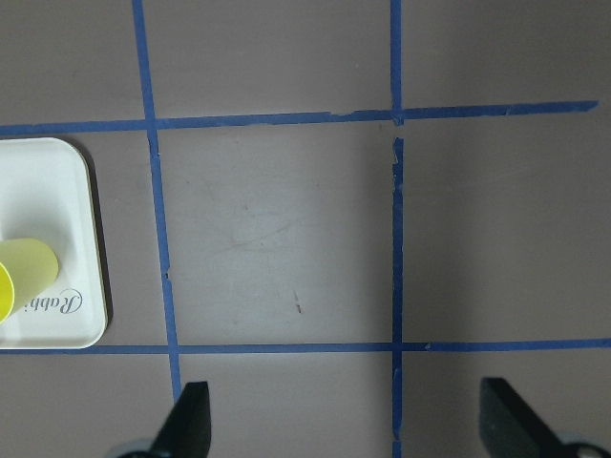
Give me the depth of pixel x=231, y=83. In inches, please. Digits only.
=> 16.6
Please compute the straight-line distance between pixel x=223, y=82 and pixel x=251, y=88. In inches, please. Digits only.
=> 1.1
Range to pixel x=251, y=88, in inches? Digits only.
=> 16.6
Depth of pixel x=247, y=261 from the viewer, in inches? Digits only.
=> 18.0
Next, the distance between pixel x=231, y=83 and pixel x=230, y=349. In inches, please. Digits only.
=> 10.8
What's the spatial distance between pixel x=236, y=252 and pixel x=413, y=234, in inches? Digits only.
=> 7.1
